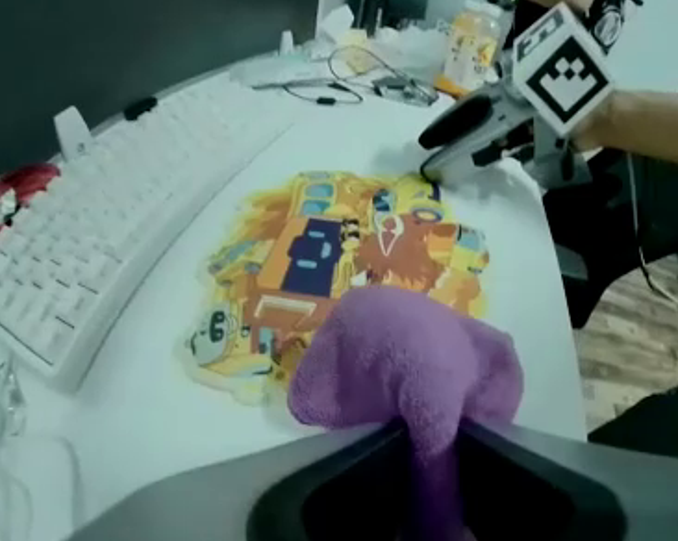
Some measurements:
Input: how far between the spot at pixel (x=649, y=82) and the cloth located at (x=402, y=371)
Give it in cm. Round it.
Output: Roughly 263 cm.
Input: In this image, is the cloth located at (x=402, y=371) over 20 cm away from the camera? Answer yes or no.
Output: No.
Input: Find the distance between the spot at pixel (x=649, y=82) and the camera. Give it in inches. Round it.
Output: Roughly 38 in from the viewpoint.
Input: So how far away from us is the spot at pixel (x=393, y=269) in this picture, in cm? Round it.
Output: About 20 cm from the camera.
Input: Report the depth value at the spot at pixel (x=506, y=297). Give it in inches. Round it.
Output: Roughly 7 in from the viewpoint.
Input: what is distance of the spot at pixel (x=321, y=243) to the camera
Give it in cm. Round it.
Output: It's roughly 21 cm from the lens.
